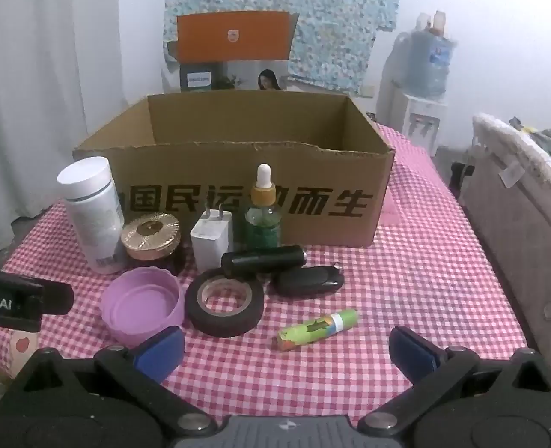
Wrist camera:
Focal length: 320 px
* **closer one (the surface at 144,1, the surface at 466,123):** The surface at 144,1.
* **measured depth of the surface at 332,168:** 26.7 centimeters.
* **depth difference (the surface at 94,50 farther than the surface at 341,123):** 70.6 centimeters.
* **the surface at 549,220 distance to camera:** 42.3 centimeters.
